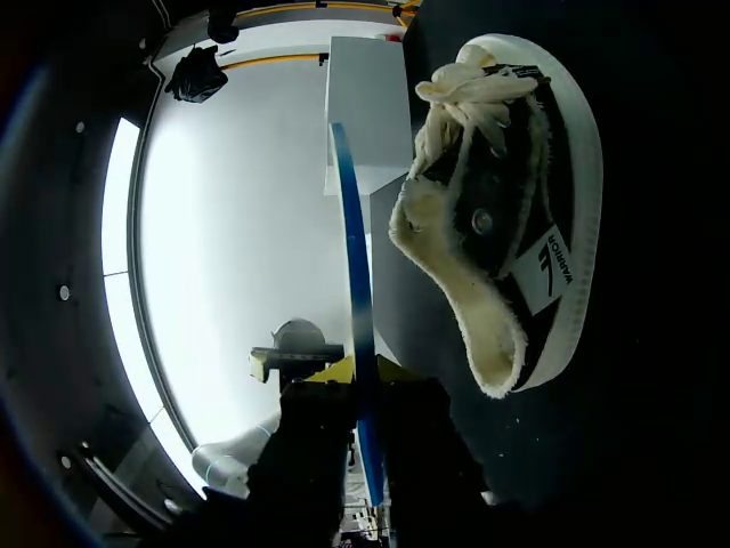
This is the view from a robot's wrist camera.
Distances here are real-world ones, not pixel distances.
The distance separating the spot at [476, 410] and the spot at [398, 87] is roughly 0.5 m.
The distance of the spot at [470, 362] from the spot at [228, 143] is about 1.8 m.
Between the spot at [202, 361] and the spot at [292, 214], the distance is 1.3 m.
